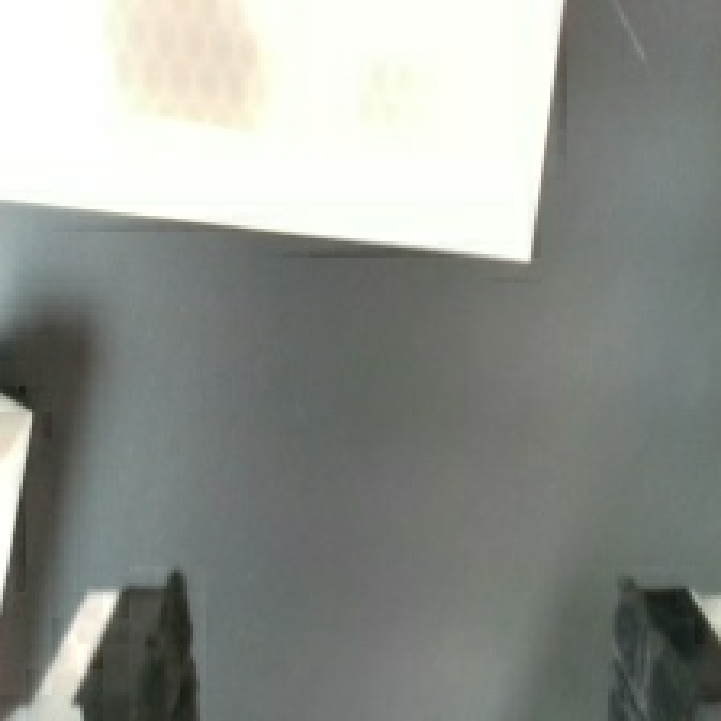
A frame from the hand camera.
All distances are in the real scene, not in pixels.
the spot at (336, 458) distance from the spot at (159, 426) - 5.3 cm
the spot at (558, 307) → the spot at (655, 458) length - 5.0 cm
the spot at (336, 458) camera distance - 16.0 cm
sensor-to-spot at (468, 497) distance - 16.8 cm
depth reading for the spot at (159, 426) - 15.0 cm
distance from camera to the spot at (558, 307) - 15.9 cm
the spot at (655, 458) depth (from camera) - 17.4 cm
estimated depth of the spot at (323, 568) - 16.7 cm
